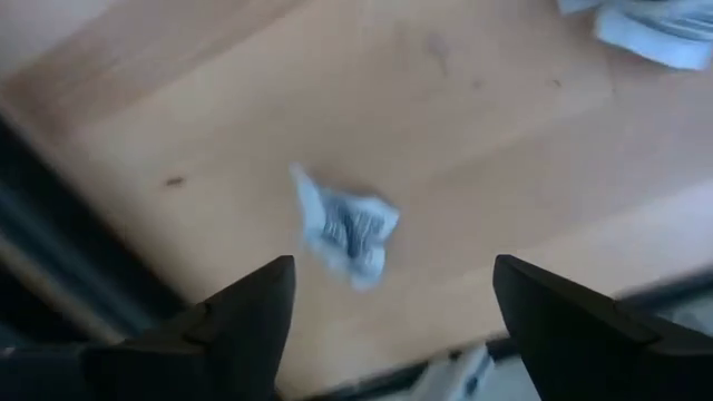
depth of the single silvery-white sachet located at column 347, row 227
About 12.7 cm
How far back from the lens is the spot at column 371, row 150?
About 11.9 cm
Check if the spot at column 664, row 81 is closer to camera than the spot at column 166, row 270. Reply YES or NO.
YES
camera to the spot at column 61, row 155 distance pls
About 12.2 cm
Pick the farther one: the spot at column 665, row 67 or the spot at column 47, row 275.
The spot at column 47, row 275
i need the depth for the spot at column 290, row 282
About 10.0 cm
